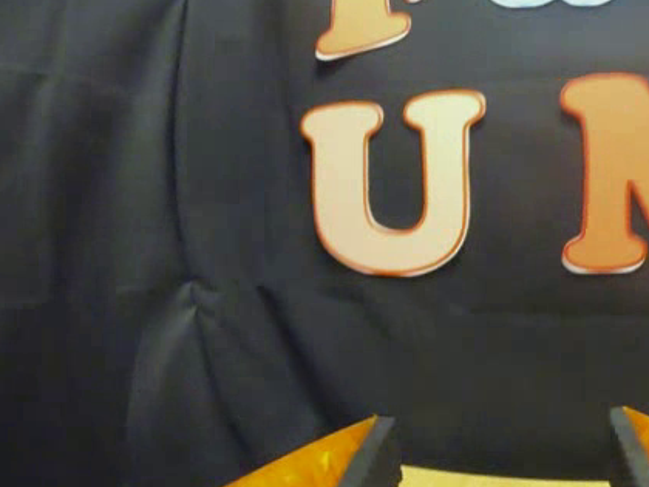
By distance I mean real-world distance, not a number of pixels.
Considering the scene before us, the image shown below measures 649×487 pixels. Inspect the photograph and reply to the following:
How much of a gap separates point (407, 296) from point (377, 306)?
0.06 metres

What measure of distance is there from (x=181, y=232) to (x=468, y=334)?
513 mm

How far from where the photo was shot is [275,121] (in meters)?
0.83

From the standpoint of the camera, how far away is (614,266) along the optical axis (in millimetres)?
543

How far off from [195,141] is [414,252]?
0.46m

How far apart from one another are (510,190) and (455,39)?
28.5 centimetres

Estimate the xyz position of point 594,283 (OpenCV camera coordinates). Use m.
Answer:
(0.344, 0.067, 0.564)

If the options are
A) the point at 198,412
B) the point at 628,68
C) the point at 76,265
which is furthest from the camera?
the point at 198,412

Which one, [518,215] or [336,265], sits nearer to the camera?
[518,215]

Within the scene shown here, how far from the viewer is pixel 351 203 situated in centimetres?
73.7

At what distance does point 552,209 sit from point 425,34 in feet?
1.22

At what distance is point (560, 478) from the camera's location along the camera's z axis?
24.20 inches

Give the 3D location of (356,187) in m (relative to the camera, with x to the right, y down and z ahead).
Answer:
(0.046, -0.094, 0.732)

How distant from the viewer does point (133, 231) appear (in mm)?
765

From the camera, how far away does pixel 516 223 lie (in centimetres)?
61.2

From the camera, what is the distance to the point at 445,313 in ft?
2.24

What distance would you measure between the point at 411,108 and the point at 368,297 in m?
0.33

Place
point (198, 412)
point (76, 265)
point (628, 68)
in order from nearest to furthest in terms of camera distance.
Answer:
point (628, 68), point (76, 265), point (198, 412)

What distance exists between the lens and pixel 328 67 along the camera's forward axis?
78.3 centimetres

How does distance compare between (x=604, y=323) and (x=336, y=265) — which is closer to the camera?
(x=604, y=323)

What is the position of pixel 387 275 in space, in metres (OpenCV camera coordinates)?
(0.092, 0.055, 0.724)

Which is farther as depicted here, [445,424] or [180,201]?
[180,201]

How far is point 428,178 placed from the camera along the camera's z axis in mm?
670
